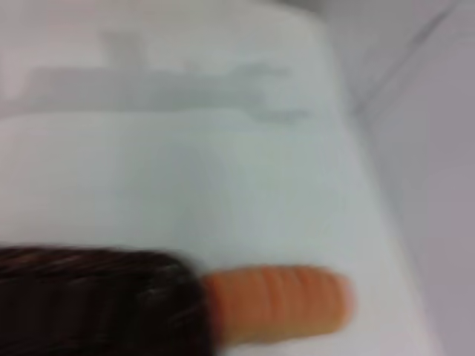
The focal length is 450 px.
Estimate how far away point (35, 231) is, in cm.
34.7
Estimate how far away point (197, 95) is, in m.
0.503
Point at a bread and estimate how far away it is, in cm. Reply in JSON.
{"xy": [281, 300], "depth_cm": 35.1}
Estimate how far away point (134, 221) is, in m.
0.386
